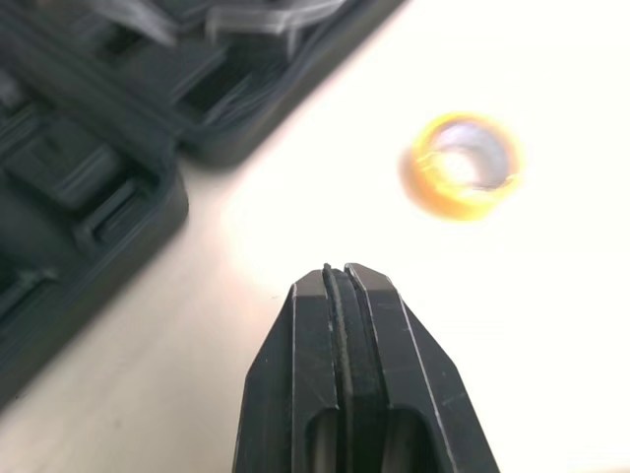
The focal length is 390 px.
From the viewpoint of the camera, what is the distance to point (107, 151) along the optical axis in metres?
0.150

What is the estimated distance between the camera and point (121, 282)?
0.138 metres

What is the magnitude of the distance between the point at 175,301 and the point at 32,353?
4.6cm

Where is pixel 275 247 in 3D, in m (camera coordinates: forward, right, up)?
(0.157, -0.016, -0.004)

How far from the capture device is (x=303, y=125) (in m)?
0.181

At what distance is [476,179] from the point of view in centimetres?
17.1

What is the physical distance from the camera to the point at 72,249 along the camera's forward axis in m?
0.145

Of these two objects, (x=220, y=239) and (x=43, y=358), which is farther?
(x=220, y=239)

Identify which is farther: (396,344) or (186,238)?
(186,238)

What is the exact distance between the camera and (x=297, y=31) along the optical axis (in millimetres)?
182

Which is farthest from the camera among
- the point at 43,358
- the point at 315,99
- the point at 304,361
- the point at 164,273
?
the point at 315,99

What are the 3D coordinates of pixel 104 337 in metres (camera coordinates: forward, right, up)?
(0.140, -0.077, -0.036)

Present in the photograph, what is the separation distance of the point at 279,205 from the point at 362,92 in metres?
0.075

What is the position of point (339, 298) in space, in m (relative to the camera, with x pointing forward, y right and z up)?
(0.074, 0.004, -0.011)

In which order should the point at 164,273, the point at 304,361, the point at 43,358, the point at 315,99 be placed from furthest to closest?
the point at 315,99 > the point at 164,273 > the point at 43,358 > the point at 304,361

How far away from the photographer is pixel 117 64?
16.1 centimetres

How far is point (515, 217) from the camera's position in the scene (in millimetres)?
164

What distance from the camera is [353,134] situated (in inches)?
7.10

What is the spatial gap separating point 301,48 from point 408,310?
0.482 ft

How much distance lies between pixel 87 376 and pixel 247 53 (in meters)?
0.146

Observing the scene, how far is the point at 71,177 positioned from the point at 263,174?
0.241ft

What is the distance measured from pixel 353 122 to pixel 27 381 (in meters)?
0.162

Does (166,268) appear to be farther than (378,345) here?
Yes
